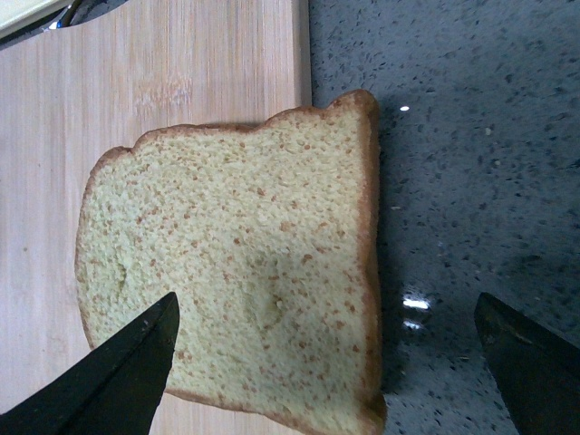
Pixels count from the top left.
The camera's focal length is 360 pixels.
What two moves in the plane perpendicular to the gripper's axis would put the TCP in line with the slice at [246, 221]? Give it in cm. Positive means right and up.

(-2.4, 0.5)

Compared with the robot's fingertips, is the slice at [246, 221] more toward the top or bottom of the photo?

top

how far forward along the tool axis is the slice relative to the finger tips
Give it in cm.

3.7

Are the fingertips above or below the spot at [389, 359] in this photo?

above

